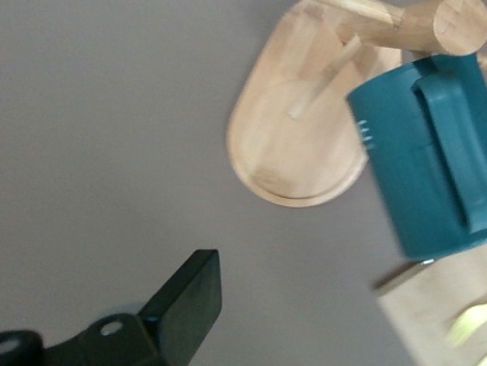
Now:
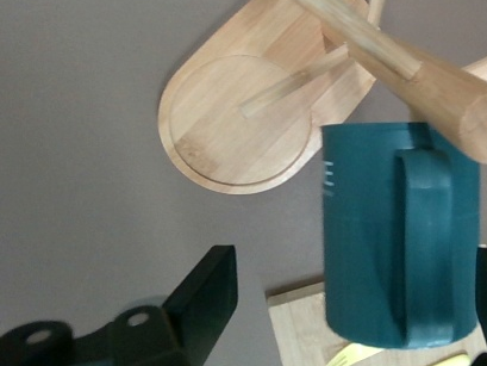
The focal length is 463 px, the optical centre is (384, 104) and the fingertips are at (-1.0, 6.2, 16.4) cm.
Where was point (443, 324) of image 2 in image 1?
out of view
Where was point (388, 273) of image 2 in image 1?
[441, 182]
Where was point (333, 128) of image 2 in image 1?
[356, 91]
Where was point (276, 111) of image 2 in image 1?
[325, 119]
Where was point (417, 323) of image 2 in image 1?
[474, 208]
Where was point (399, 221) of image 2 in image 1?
[434, 136]
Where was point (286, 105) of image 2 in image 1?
[331, 110]
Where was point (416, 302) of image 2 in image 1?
[466, 191]
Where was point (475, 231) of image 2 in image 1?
out of view
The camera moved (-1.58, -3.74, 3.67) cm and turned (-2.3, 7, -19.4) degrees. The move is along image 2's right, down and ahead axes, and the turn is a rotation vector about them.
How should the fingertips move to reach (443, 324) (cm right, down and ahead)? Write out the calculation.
Same point in image 1: out of view, so can't triangulate
Depth ≈ 18.1 cm
Right of the camera = (x - centre x) · depth / focal length = (443 - 384) · 18.1 / 463 = 2.3 cm
Down from the camera = (y - centre y) · depth / focal length = (324 - 104) · 18.1 / 463 = 8.6 cm
From the fingertips = (right, down, depth) - fingertips = (2.3, 8.6, 18.1) - (-1.0, 6.2, 16.4) = (3.3, 2.4, 1.7) cm
Would the fingertips close on that exact spot? no
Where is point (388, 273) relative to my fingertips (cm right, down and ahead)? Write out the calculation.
Same point in image 1: (441, 182)
Lens distortion: small
Corrected for the turn = (441, 182) rotated by (2.3, -7, 19.4) degrees = (359, 168)
Parallax in y = 168 - 273 = -105 px
Pixels from centre = 168 - 104 = 64 px
Depth = (focal length · move down - pixels from centre · move ahead) / parallax = (463 · (-3.74) - 64 · 3.67) / (-105) = (-1731.62 - 234.88) / (-105) = -1966.5 / (-105) = 18.7 cm
Right of the camera = (x - centre x) · depth / focal length = (388 - 384) · 18.7 / 463 = 0.2 cm
Down from the camera = (y - centre y) · depth / focal length = (273 - 104) · 18.7 / 463 = 6.8 cm
From the fingertips = (right, down, depth) - fingertips = (0.2, 6.8, 18.7) - (-1.0, 6.2, 16.4) = (1.2, 0.6, 2.3) cm
Would the fingertips close on that exact spot? no
